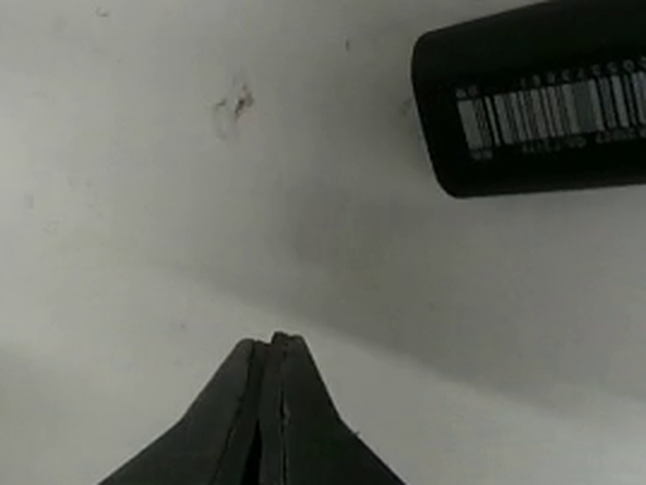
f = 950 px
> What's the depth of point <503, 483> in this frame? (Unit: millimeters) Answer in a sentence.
The estimated depth of point <503, 483> from the camera is 161 mm.
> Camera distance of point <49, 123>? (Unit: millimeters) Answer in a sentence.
Point <49, 123> lies at roughly 169 mm from the camera.
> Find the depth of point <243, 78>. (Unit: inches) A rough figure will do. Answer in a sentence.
From the lens, point <243, 78> is about 6 in away.
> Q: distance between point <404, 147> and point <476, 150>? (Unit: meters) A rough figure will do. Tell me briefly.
Straight-line distance, point <404, 147> to point <476, 150>: 0.02 m.
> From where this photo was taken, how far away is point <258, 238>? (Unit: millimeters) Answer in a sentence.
The z-distance from the camera to point <258, 238> is 161 mm.
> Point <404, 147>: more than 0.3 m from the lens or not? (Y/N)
N
